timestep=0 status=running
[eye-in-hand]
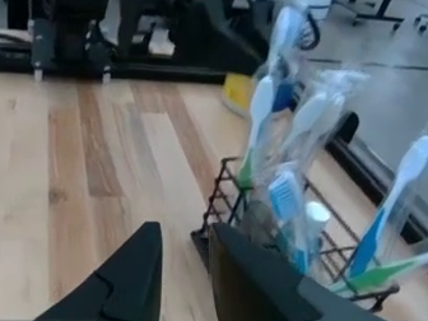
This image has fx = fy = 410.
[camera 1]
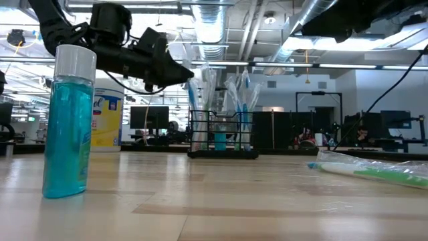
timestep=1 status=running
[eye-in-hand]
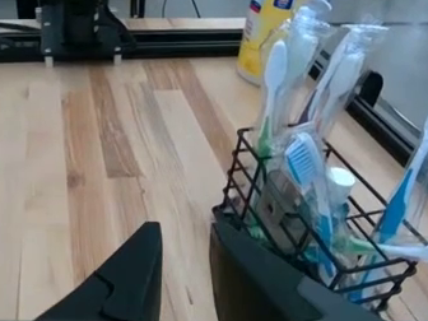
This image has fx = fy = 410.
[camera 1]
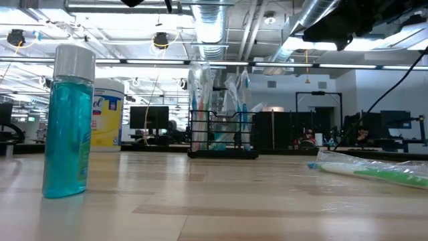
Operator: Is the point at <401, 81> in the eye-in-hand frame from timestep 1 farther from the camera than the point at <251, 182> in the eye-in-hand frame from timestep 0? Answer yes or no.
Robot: Yes.
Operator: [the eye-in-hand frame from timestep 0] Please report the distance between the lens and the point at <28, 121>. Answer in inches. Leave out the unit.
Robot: 20.4
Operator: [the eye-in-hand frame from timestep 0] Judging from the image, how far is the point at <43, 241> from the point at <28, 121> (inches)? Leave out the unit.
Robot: 8.4
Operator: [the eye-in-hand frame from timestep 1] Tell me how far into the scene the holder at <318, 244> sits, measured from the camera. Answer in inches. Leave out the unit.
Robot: 11.2
